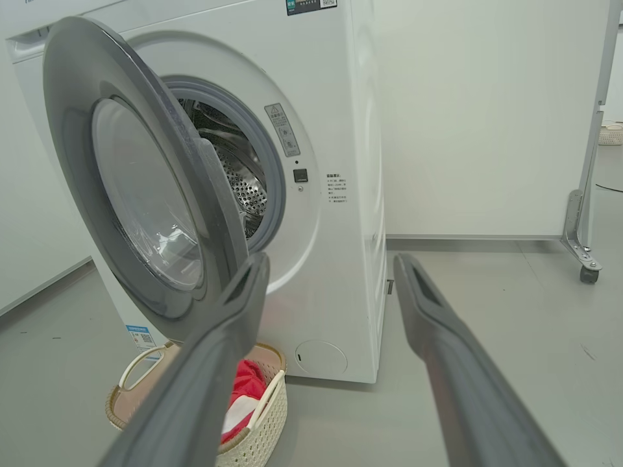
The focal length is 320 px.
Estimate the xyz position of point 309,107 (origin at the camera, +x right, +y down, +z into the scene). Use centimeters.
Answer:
(-0.3, -18.7, 48.8)

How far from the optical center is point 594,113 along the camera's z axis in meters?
0.919

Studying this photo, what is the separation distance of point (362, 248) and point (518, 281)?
751 millimetres

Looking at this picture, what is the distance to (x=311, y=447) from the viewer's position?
0.589 metres

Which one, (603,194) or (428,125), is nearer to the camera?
(428,125)

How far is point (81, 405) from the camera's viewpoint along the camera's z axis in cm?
77.6

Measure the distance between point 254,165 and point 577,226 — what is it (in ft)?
3.742

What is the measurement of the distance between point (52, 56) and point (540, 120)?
1171 mm

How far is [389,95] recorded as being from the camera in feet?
3.411

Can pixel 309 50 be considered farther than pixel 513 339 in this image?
No

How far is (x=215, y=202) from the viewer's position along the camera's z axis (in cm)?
33.2

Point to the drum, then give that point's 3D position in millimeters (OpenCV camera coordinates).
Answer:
(242,182), at (-128, -93, 594)

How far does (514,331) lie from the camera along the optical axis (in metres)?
0.799

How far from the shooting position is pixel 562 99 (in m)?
0.926

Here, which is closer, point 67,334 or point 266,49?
point 266,49

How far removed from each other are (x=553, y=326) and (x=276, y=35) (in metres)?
0.921

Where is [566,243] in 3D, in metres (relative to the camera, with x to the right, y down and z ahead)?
(0.898, 0.034, 1.081)

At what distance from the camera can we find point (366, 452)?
56.4 centimetres
